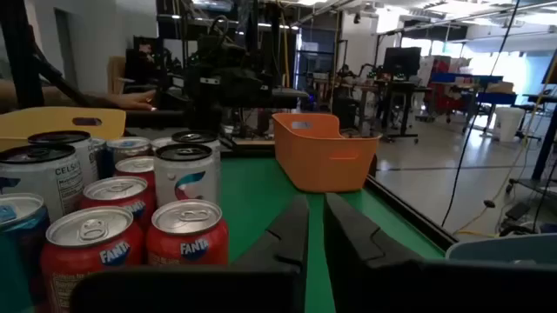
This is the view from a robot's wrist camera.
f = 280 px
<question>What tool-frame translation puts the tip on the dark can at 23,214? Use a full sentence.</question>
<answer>To touch the dark can at 23,214, the robot must shift its gripper 20.0 centimetres left, 5.5 centimetres down and 8.2 centimetres forward.</answer>
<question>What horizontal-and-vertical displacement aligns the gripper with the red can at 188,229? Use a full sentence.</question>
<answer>Along its own axes, the gripper should go toward the red can at 188,229 by 7.9 centimetres left and 6.7 centimetres down.</answer>
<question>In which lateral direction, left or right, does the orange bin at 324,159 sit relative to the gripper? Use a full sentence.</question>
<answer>To grasp the orange bin, the jaws have to slide right.</answer>
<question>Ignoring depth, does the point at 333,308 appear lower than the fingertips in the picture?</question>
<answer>Yes.</answer>
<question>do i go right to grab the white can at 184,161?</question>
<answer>no</answer>
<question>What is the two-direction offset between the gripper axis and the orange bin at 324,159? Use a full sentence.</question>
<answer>To center the orange bin at 324,159 on the tool axis, the gripper moves 7.0 centimetres right and 13.3 centimetres down.</answer>
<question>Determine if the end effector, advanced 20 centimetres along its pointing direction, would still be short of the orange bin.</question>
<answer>yes</answer>
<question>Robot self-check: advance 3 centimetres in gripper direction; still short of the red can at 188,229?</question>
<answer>yes</answer>
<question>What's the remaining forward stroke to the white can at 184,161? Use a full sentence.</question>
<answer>Ignoring sideways offset, the white can at 184,161 is ahead of the fingertips along the gripper's pointing direction by 14.5 centimetres.</answer>
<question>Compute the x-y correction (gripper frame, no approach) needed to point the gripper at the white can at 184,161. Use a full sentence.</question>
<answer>The alignment correction needed for the white can at 184,161 in the gripper frame is 9.8 centimetres left and 3.8 centimetres down.</answer>
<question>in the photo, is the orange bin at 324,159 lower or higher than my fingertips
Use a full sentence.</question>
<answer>In the photo, the orange bin at 324,159 appears higher than the fingertips.</answer>
